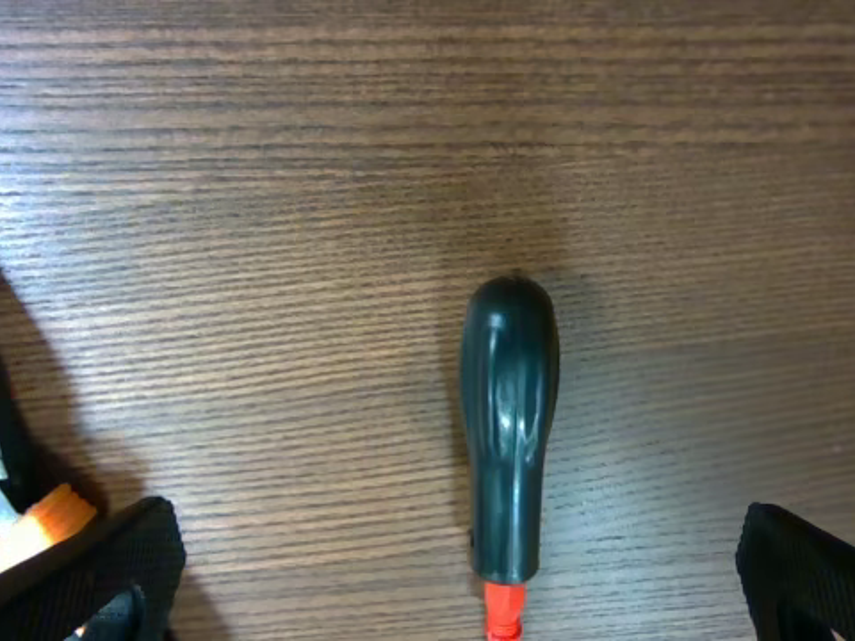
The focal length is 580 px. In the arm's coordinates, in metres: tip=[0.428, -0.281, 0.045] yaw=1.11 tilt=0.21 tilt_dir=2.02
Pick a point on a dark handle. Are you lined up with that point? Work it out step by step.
Dark handle: pixel (508, 358)
Where the gripper would land: (433, 398)
Gap right in the image: about 0.015 m
Gap up in the image: about 0.017 m
Image right, in the arm's axes = (cos(yaw), sin(yaw)) = (cos(1.11), sin(1.11)) = (0.445, 0.896)
Image up, in the arm's axes = (-sin(yaw), cos(yaw)) = (-0.896, 0.445)
Move = gap right * image right + gap up * image up = 0.015 * (0.445, 0.896) + 0.017 * (-0.896, 0.445) = (-0.009, 0.021) m
Target = tip + move = (0.428, -0.281) + (-0.009, 0.021) = (0.419, -0.260) m
Length of the move = sqrt((-0.009)^2 + 0.021^2) = 0.023 m
Lined up (within 0.02 m)? 0.023 >= 0.02, so no
